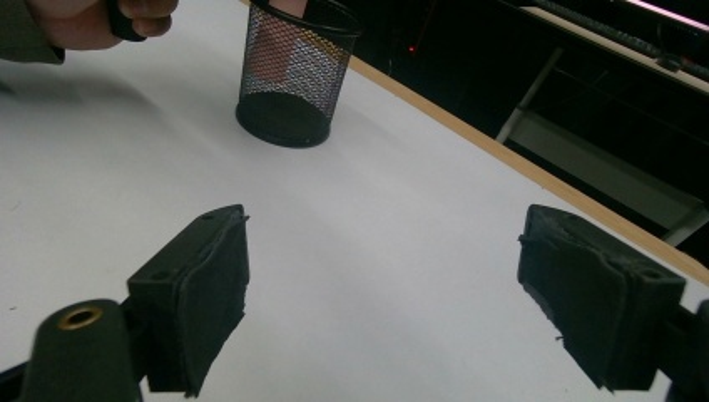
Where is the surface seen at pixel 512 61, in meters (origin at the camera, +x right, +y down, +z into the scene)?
(0.656, -0.578, 1.483)

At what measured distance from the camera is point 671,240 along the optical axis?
1.380 m

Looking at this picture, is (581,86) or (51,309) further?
(581,86)

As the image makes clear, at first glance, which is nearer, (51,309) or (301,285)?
(51,309)

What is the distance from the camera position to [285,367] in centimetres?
16.5

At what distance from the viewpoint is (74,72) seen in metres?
0.280

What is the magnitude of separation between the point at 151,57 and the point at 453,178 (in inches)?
11.96

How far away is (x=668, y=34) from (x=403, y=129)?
53.22 inches

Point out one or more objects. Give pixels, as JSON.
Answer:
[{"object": "mesh cup", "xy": [298, 71]}]

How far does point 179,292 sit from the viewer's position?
6.1 cm

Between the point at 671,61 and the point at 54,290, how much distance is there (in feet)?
4.671

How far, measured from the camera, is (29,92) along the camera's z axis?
0.247m

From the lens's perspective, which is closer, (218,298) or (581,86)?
(218,298)

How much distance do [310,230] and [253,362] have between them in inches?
3.60

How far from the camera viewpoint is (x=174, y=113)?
0.282 m

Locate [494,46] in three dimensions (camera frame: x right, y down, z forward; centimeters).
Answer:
(59.1, -65.2, 151.0)

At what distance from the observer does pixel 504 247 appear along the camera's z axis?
286mm

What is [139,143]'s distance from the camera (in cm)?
24.5
